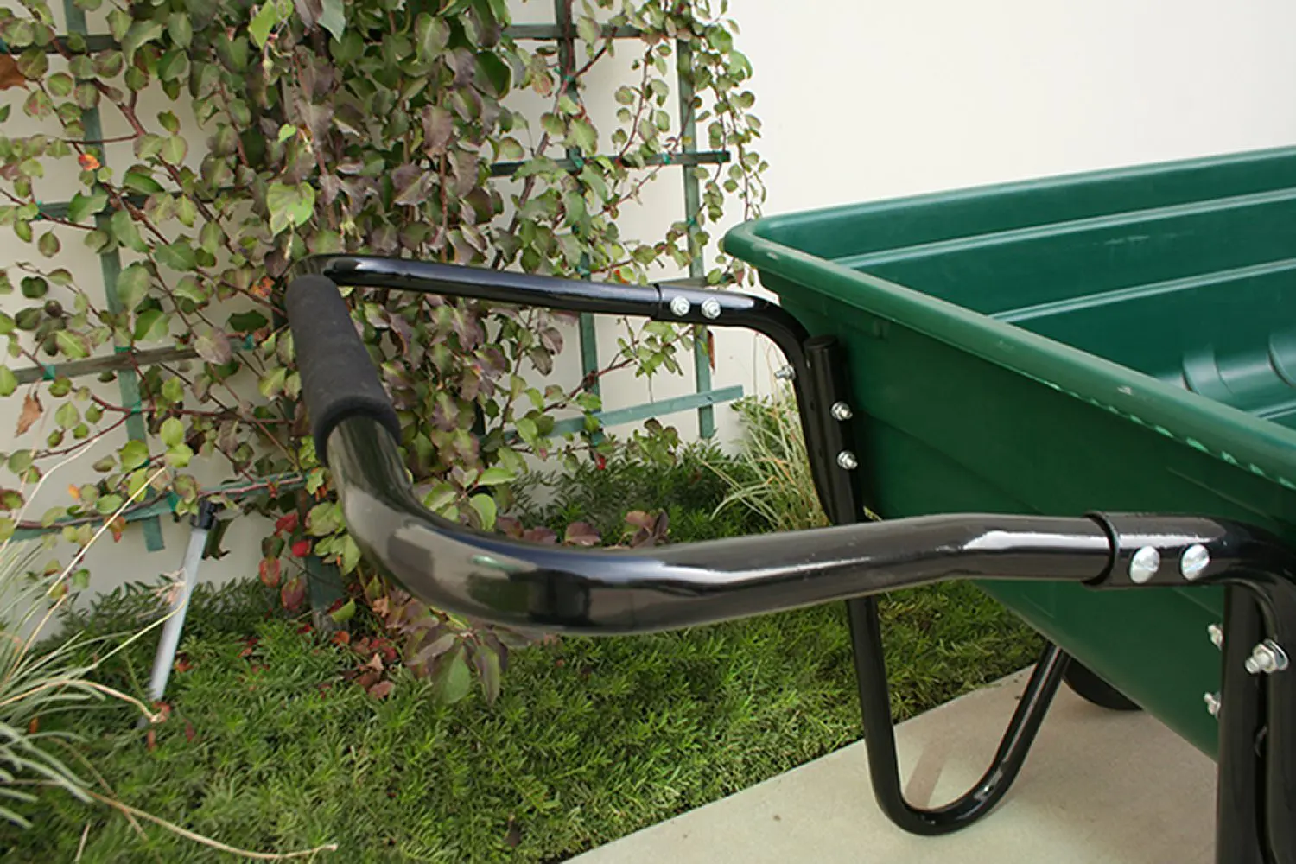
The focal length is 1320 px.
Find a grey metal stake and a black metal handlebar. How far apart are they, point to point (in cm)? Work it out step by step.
Grey metal stake: at (183, 600), depth ≈ 167.2 cm
Black metal handlebar: at (630, 574), depth ≈ 70.4 cm
Difference in the image plane ≈ 59.6 cm
Depth difference = 167.2 - 70.4 = 96.8 cm
Total distance = √(difference in the image plane² + depth difference²) = √(59.6² + 96.8²) = 113.7 cm
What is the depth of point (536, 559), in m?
0.700
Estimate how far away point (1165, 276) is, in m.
1.460
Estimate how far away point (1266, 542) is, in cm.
80.9
